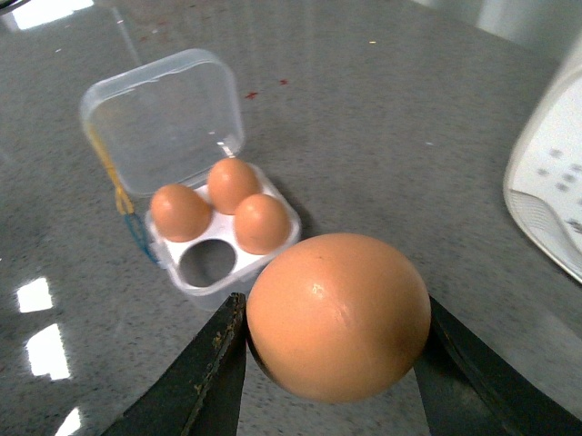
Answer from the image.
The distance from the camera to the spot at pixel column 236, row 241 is 0.266 m.
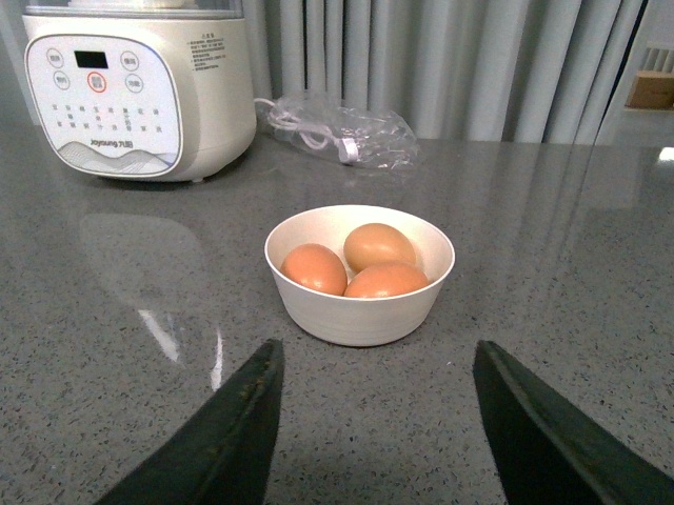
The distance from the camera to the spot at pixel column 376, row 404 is 0.219 m.
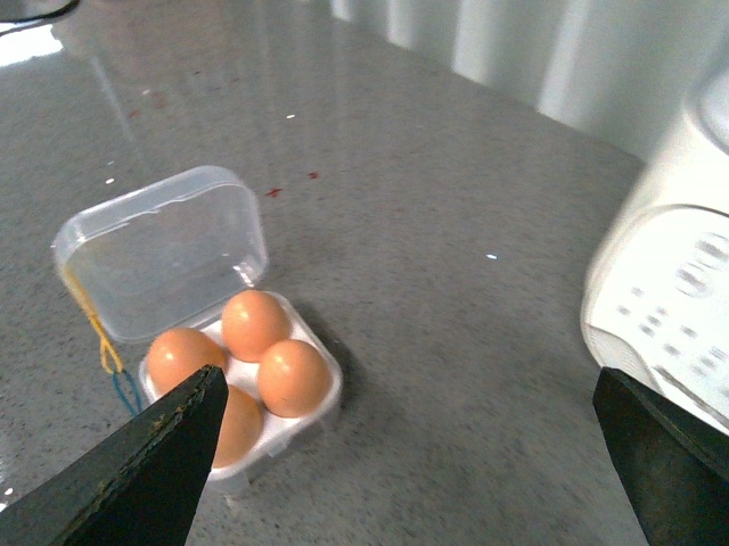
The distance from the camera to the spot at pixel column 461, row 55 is 0.610 m.
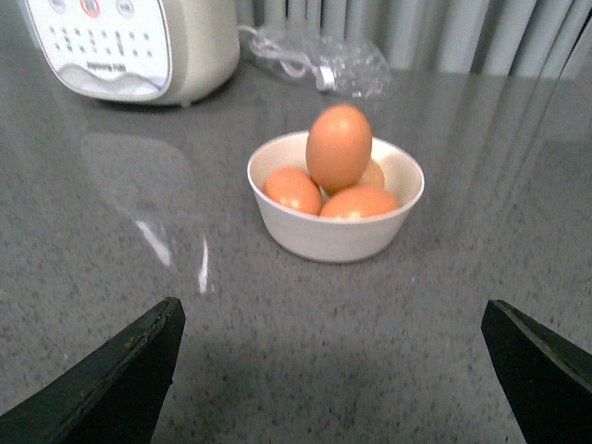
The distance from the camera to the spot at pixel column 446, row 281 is 0.237 m.
